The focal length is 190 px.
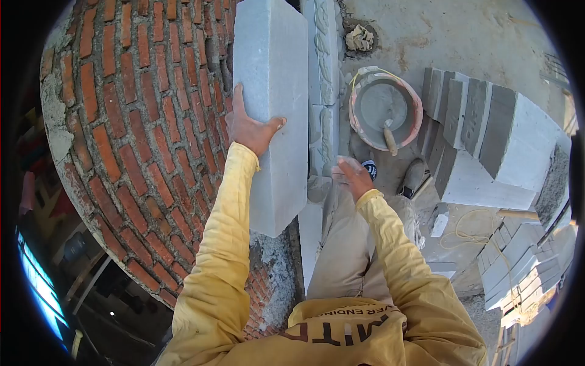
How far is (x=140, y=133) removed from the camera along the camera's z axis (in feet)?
1.334

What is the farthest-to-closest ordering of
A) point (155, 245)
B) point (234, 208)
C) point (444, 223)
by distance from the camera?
point (444, 223) > point (155, 245) > point (234, 208)

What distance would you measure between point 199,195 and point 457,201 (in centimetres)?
98.1

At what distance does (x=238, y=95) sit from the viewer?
34.1 centimetres

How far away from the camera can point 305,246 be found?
815mm

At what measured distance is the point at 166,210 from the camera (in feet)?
1.742

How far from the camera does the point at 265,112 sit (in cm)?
35.1

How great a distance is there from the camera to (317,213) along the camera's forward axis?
0.688 meters

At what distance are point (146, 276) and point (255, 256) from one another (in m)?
0.816

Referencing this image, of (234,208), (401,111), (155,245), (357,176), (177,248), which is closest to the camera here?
(234,208)

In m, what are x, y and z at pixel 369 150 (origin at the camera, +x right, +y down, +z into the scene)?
(0.343, -0.128, 0.839)

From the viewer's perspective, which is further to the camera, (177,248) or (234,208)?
(177,248)

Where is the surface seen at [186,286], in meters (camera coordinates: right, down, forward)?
(-0.171, 0.169, 0.217)

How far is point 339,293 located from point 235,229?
1.091 ft

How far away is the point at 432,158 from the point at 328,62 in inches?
20.89

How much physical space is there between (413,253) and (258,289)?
4.324ft

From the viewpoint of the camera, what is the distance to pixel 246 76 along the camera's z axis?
344mm

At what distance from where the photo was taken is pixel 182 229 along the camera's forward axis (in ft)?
1.973

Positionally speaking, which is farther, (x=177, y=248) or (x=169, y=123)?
(x=177, y=248)

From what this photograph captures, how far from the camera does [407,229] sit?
1.717 feet

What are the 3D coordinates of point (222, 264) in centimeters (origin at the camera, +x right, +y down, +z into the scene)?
(-11.6, 13.5, 25.4)

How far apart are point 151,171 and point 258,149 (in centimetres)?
41.3

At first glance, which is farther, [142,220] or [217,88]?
[217,88]
